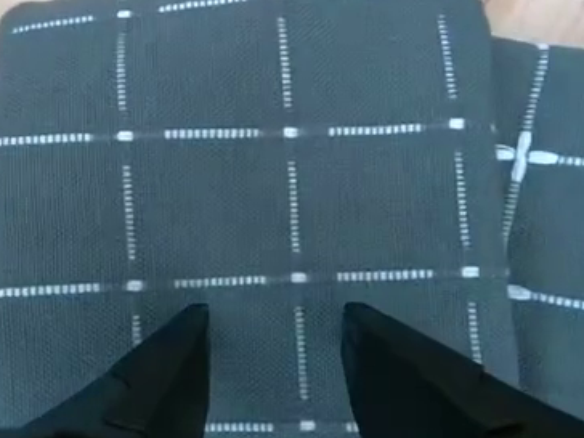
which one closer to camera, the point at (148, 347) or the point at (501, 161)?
point at (148, 347)
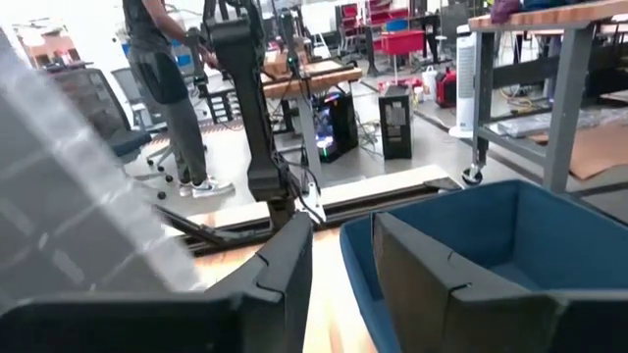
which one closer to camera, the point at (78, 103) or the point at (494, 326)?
point at (494, 326)
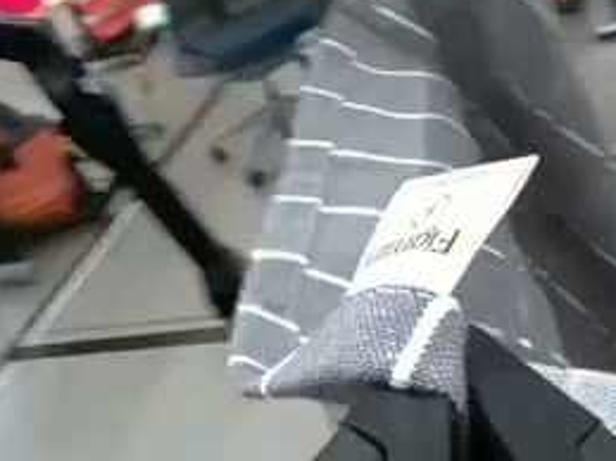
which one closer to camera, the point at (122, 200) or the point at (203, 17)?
point at (203, 17)
